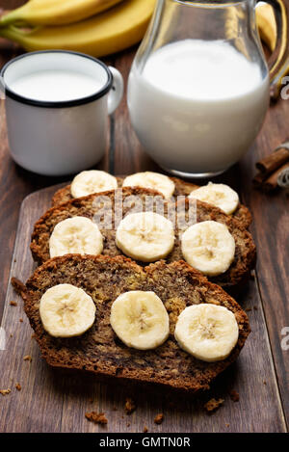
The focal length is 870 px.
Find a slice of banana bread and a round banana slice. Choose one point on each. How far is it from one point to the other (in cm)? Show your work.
Slice of banana bread: pixel (102, 333), depth: about 45.5 cm
Round banana slice: pixel (207, 332), depth: about 44.4 cm
Offset across the image: about 5.4 cm
Depth offset = 45.5 - 44.4 = 1.1 cm
Total distance = sqrt(offset across the image^2 + depth offset^2) = sqrt(5.4^2 + 1.1^2) = 5.5 cm
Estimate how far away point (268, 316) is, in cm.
49.2
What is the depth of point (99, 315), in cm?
46.1
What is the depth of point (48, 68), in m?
0.582
